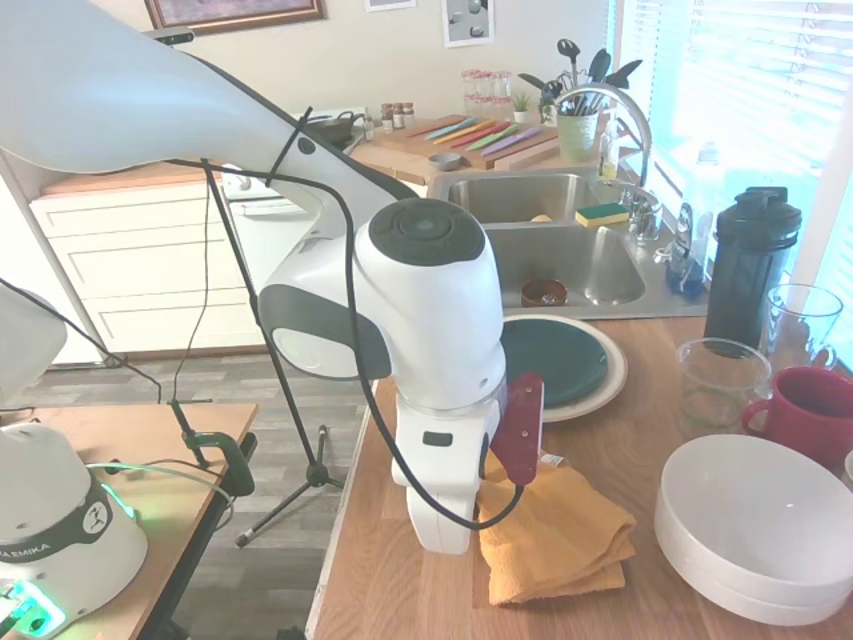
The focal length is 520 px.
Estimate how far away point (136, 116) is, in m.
0.337
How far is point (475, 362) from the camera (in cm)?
35.3
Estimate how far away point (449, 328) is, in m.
0.326
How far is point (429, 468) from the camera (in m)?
0.371
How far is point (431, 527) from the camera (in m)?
0.393
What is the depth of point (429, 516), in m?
0.387
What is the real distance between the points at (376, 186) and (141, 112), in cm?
17.1
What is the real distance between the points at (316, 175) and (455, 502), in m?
0.275
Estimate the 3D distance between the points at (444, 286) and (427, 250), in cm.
2.3
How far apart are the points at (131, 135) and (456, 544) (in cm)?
36.9
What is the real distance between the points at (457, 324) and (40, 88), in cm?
27.7
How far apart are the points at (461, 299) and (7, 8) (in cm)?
30.1
